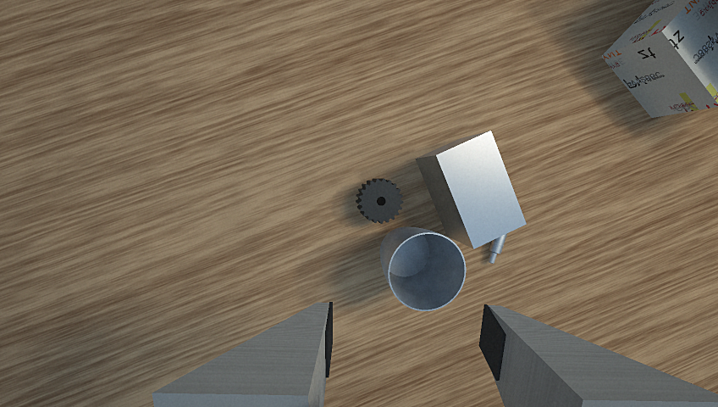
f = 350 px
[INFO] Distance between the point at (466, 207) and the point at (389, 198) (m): 0.061
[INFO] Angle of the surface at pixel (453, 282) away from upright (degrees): 2
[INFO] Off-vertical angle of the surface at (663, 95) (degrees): 0
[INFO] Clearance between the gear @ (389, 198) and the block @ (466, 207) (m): 0.028
